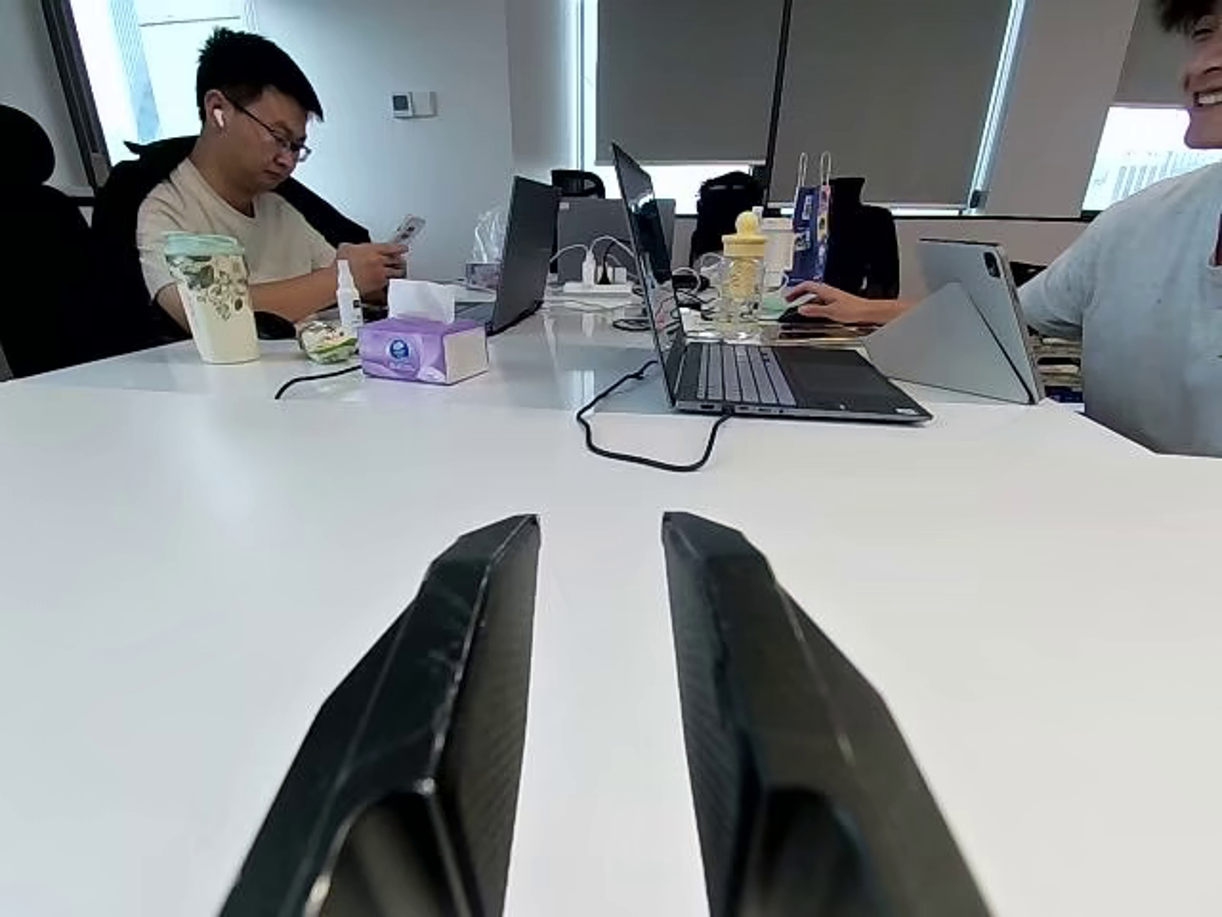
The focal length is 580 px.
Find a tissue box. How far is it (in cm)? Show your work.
Pixel: (401, 348)
Opposite edges: (360, 346), (486, 354)
Apparent span = √((486 - 360)² + (354 - 346)²) = 126 px
Physical span ≈ 14.5 cm
Distance = focal length × physical span / apparent span = 580 × 14.5 / 126 = 66.7 cm
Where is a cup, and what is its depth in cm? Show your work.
Pixel: (205, 262)
Opposite edges: (201, 235), (224, 363)
Apparent span = √((224 - 201)² + (363 - 235)²) = 130 px
Physical span ≈ 15.0 cm
Distance = focal length × physical span / apparent span = 580 × 15.0 / 130 = 66.9 cm
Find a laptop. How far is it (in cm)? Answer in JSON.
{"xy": [715, 377], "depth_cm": 66.3}
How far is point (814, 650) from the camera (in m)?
0.063
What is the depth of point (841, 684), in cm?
6.1
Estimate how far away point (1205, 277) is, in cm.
64.1
